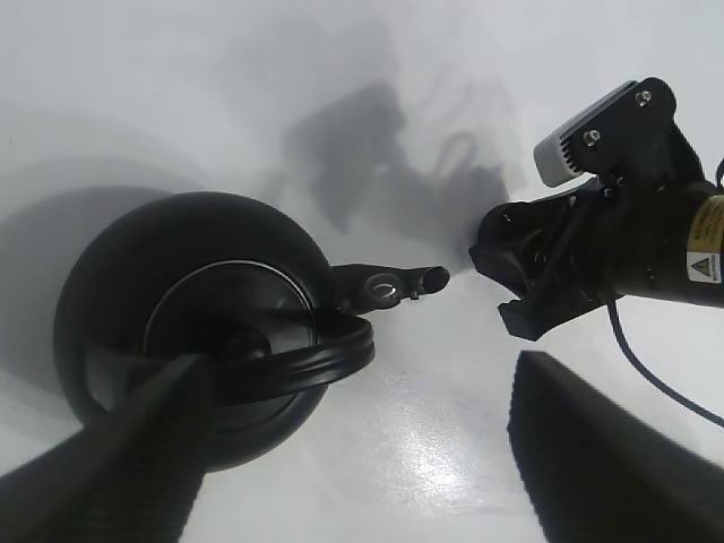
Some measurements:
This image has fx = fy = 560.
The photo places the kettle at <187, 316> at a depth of 23 centimeters.
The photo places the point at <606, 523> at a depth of 8 centimeters.
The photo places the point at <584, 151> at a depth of 27 centimeters.
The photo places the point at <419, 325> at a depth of 38 centimeters.
